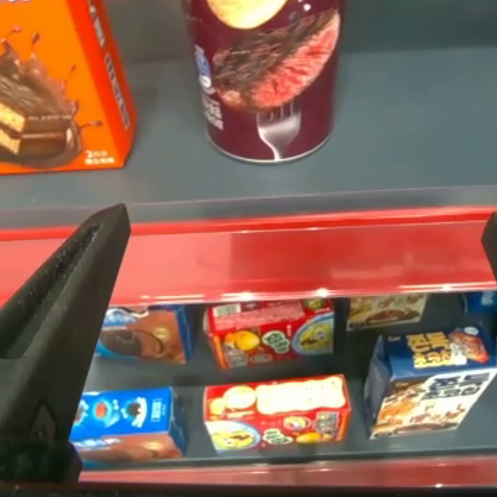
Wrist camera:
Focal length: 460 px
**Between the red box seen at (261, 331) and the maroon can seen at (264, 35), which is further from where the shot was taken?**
The red box

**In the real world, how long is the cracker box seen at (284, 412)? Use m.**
0.147 m

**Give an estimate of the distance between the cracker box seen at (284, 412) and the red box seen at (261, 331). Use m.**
0.106 m

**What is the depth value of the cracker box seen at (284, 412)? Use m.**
0.464 m

